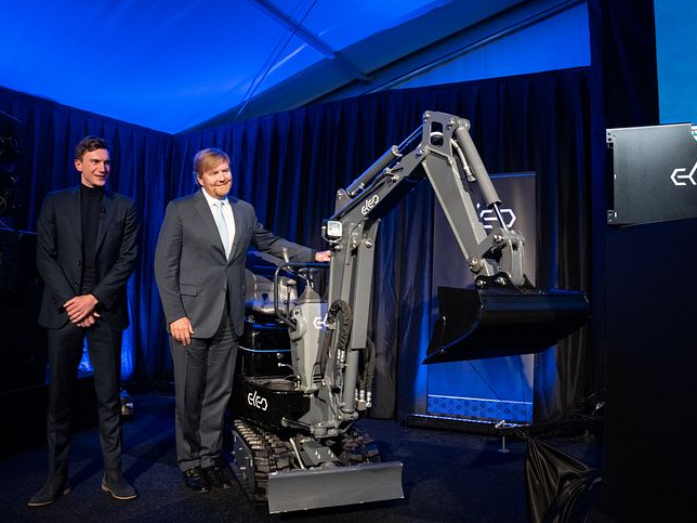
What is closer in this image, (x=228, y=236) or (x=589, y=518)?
(x=589, y=518)

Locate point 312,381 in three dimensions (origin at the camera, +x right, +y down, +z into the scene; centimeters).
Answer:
(-20, 67, 307)

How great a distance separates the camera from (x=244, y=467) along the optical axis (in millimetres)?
3055

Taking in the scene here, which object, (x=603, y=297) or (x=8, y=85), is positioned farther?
(x=8, y=85)

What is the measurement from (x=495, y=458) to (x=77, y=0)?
4.34 m

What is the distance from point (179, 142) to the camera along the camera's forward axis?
658cm

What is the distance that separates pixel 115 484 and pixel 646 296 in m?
2.71

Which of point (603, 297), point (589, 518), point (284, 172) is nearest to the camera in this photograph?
point (589, 518)

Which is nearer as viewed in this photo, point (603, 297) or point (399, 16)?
point (603, 297)

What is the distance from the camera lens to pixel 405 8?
4.88 meters

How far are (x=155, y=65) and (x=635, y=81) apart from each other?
3.94 metres

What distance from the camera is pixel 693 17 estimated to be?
3.12 m

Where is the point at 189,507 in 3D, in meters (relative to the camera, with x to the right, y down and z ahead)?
(-0.80, 1.24, 2.82)

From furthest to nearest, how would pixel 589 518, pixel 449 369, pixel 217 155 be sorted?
pixel 449 369 > pixel 217 155 > pixel 589 518

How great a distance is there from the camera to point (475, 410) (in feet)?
15.5

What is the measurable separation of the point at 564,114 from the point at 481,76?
1137 millimetres

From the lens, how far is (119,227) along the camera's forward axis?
10.1 feet

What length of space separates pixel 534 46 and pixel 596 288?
2.42m

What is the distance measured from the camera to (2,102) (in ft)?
16.8

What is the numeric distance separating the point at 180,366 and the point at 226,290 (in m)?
0.49

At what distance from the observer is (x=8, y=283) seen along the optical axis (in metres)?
3.26

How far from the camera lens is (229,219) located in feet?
10.7

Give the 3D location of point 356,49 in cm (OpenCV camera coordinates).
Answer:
(8, -205, 534)
